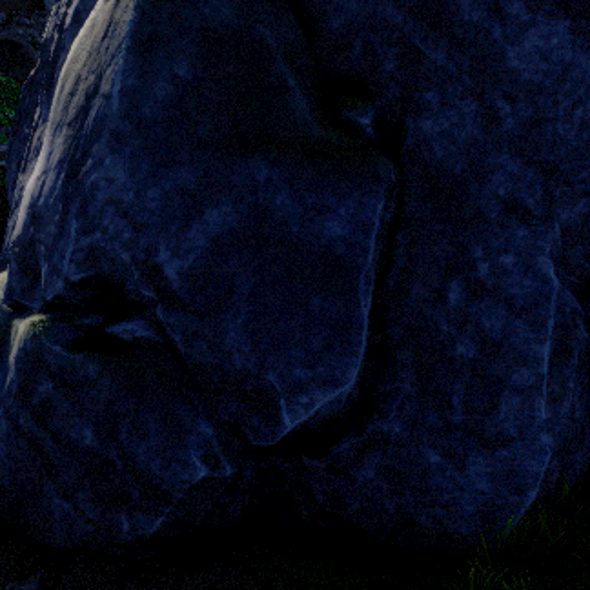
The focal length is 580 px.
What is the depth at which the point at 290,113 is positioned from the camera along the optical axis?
5.61 metres

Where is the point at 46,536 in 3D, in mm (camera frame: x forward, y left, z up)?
(6281, 2499, -2488)

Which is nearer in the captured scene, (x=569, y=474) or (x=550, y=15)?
(x=550, y=15)

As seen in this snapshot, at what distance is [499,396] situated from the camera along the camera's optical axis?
5.41 metres

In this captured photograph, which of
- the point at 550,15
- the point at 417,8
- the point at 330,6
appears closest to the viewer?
the point at 550,15

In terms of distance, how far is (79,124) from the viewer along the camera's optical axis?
610 centimetres

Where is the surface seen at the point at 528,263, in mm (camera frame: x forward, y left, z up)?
(5328, -2243, 300)

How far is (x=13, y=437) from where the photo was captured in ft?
21.0

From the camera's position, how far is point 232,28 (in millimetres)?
5729

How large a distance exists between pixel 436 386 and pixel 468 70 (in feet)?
9.94

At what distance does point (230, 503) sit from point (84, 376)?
1879 mm

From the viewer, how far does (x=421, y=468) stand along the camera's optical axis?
5559 millimetres

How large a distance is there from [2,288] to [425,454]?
19.1ft

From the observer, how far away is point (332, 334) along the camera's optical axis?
5.37m

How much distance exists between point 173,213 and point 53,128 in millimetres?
1978

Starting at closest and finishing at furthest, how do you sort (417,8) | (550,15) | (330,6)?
1. (550,15)
2. (417,8)
3. (330,6)

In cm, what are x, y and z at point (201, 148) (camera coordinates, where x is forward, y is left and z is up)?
(561, 83, 134)

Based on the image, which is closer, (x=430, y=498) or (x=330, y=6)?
(x=430, y=498)

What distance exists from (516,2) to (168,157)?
3513mm

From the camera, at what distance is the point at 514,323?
5369 mm

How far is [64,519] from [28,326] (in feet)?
6.38

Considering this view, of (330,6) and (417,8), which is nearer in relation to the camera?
(417,8)

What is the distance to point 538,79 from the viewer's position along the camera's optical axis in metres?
5.26
